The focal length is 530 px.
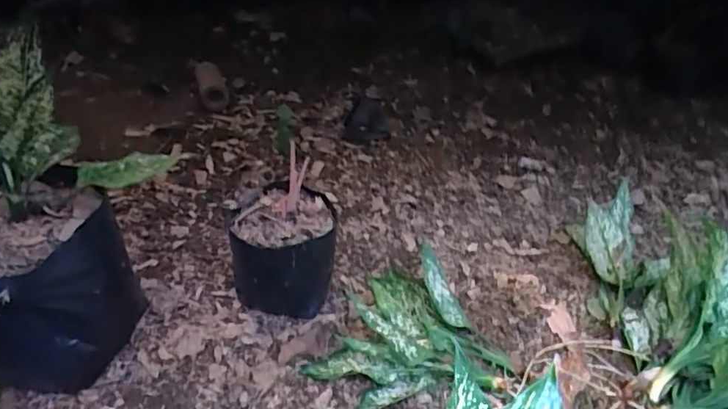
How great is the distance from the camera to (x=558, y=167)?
3.212 ft

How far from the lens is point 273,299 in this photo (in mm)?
600

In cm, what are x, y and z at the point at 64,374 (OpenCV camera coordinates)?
(-28.5, 16.2, 49.8)

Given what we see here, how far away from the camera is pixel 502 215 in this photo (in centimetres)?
83.7

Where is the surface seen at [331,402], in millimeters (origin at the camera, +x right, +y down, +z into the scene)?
(-34, 206, 549)

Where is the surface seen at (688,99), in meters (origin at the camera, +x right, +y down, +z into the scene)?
(0.746, -0.241, 1.224)

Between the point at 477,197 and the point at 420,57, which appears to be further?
the point at 420,57

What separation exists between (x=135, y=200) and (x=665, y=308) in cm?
72.0

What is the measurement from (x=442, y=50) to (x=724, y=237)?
2.697 feet

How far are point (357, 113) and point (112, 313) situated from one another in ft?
1.81

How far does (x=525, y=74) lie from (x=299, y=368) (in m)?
0.91

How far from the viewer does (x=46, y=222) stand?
1.591 feet

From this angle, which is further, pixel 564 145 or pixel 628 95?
pixel 628 95

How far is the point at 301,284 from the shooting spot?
0.58m

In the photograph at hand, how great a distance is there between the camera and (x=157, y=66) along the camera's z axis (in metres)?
1.14

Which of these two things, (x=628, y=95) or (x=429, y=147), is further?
(x=628, y=95)

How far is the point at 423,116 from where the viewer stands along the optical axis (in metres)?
1.04

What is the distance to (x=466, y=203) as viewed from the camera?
85.7 centimetres

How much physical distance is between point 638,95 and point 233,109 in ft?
2.98

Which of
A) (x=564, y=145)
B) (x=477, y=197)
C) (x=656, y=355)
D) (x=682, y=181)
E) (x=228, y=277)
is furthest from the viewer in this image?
(x=564, y=145)

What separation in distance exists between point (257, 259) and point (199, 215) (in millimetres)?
243

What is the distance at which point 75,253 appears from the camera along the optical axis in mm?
456

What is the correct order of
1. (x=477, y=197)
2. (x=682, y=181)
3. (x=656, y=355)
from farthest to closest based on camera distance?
(x=682, y=181) > (x=477, y=197) > (x=656, y=355)
